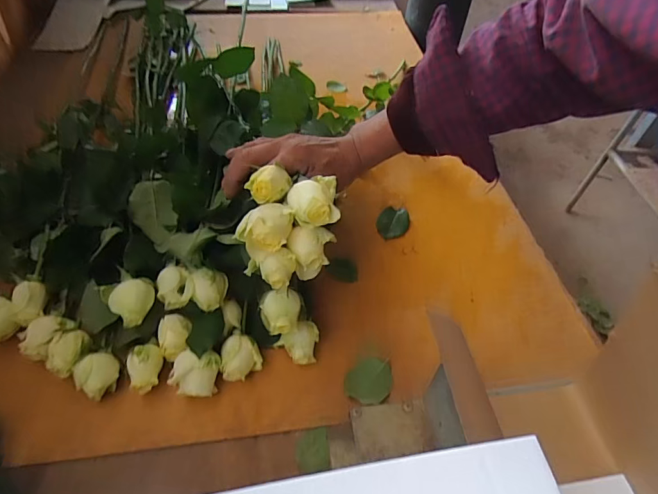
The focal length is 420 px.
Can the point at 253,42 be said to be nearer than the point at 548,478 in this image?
No

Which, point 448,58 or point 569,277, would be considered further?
point 569,277

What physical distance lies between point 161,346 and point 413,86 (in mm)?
387

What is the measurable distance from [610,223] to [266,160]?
169.2 centimetres

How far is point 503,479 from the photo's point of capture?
0.225 metres

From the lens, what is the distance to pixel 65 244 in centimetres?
50.7

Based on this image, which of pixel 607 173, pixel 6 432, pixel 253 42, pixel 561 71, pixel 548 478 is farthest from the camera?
pixel 607 173

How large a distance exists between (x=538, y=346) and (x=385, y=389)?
0.214 metres

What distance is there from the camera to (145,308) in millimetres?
459

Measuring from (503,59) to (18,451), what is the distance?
0.588m

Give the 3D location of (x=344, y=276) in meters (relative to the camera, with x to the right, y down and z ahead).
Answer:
(0.022, 0.040, 0.576)

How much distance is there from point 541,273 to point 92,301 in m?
0.587

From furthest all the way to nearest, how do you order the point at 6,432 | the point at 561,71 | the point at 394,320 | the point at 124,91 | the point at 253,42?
the point at 253,42, the point at 124,91, the point at 394,320, the point at 6,432, the point at 561,71

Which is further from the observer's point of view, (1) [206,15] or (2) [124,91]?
(1) [206,15]

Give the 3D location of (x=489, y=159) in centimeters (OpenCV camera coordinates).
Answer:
(17.3, -9.4, 44.8)

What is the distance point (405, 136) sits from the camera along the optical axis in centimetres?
45.7

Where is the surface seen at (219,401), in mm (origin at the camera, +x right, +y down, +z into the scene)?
(-120, 169, 457)

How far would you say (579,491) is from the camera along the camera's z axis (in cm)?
39.8

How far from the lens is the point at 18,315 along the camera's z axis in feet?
1.532

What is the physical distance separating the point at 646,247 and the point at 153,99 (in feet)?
5.766

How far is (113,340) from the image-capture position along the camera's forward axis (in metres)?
0.461

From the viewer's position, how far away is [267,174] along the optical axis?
39.0 cm

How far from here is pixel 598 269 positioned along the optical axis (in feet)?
5.037
